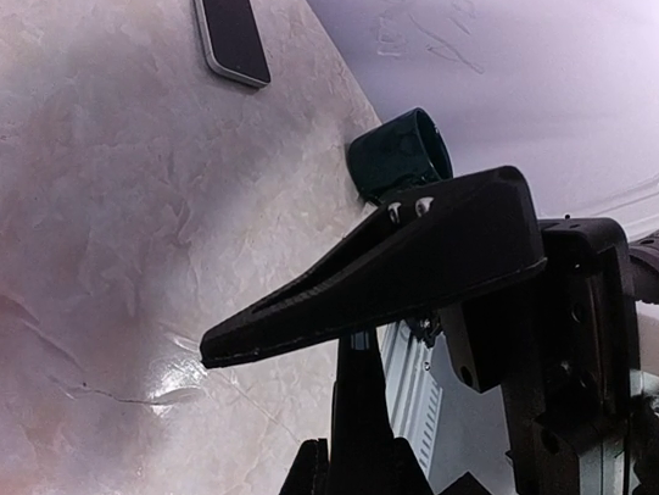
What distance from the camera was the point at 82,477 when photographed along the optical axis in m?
0.151

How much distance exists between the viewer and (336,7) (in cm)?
53.0

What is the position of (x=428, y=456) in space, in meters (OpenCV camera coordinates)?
(0.101, 0.218, 0.405)

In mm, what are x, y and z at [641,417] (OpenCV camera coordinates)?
(81, 45, 85)

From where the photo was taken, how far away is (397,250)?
86 millimetres

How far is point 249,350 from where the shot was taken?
9.1 cm

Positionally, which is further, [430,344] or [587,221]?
[430,344]

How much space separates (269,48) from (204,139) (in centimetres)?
16.0

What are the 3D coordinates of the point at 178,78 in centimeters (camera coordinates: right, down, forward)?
(-10.6, -11.7, 27.3)

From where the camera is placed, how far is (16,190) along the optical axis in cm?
16.3

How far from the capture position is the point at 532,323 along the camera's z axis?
107 mm

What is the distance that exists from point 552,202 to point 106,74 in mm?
654

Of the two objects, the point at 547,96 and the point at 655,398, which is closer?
the point at 655,398

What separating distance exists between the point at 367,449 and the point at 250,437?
0.616 ft

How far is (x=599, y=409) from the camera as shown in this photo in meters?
0.093

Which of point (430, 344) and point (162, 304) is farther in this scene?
point (430, 344)

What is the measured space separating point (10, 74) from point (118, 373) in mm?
162

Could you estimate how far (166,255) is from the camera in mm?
232

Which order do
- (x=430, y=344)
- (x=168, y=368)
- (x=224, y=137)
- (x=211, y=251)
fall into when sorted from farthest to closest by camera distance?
(x=430, y=344)
(x=224, y=137)
(x=211, y=251)
(x=168, y=368)

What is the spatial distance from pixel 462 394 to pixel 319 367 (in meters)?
0.302

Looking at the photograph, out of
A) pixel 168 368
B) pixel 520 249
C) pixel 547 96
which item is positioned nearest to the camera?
pixel 520 249

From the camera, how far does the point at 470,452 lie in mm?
505

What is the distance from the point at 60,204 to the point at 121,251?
0.041m
